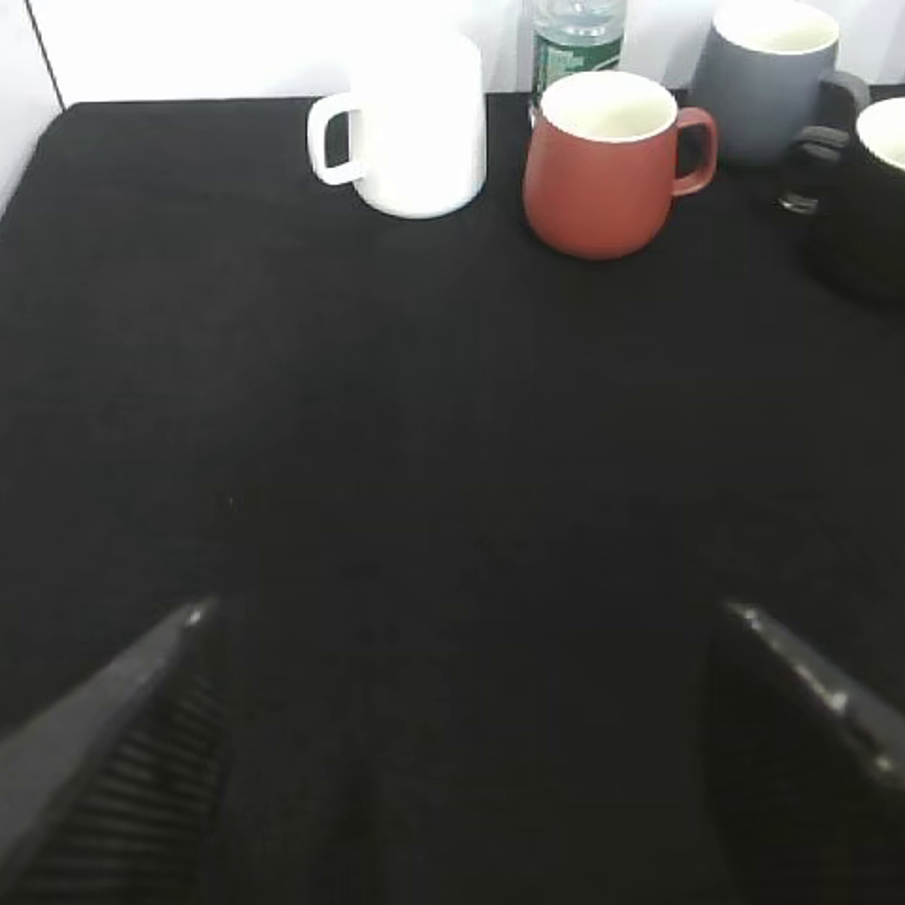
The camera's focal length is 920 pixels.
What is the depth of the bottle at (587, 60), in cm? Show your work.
Physical size ~ 5.3 cm
Edge pixels: (535, 59), (620, 61)
Size in pixels = sqrt((620 - 535)**2 + (61 - 59)**2) = 85 px
Depth = focal length * physical size / size in pixels = 920 * 5.3 / 85 = 57.4 cm
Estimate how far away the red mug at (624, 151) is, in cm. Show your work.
Physical size ~ 10.5 cm
Edge pixels: (599, 259), (642, 77)
Size in pixels = sqrt((642 - 599)**2 + (259 - 77)**2) = 187 px
Depth = focal length * physical size / size in pixels = 920 * 10.5 / 187 = 51.7 cm
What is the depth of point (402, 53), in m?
0.537
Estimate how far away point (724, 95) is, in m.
0.582
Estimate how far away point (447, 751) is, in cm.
34.4
